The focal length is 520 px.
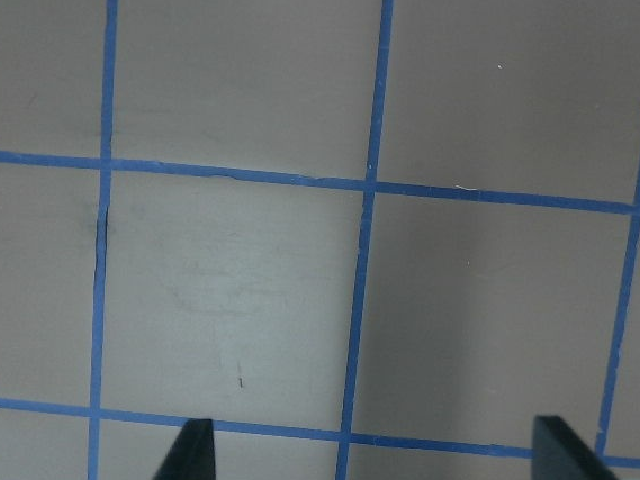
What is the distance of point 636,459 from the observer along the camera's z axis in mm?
485

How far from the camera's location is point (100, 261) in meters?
0.49

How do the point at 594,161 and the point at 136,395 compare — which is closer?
the point at 594,161

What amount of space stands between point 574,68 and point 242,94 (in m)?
0.29

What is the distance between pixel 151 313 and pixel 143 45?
0.796 ft

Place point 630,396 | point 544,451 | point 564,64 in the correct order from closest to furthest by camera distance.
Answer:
point 544,451
point 564,64
point 630,396

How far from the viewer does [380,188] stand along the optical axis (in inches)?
18.44

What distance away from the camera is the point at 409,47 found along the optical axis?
454mm

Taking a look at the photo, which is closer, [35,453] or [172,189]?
[172,189]

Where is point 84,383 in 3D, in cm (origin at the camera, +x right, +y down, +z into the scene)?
(-22.4, 13.7, 50.1)

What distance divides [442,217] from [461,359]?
0.439 feet

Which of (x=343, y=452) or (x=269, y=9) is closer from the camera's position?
(x=269, y=9)

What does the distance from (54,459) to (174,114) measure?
354 millimetres

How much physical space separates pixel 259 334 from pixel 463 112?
274mm

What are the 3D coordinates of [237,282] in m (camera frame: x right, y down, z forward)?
(-0.076, 0.040, 0.484)

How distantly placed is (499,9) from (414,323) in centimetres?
28.8

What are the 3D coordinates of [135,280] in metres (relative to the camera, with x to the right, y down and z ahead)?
(-0.171, 0.038, 0.488)

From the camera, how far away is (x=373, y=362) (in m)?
0.49

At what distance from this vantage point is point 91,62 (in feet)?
1.53

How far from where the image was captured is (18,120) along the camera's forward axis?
47.6 centimetres

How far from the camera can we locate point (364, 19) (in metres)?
0.45

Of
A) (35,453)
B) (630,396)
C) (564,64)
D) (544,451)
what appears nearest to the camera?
(544,451)

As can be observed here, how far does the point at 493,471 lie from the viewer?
0.49 metres
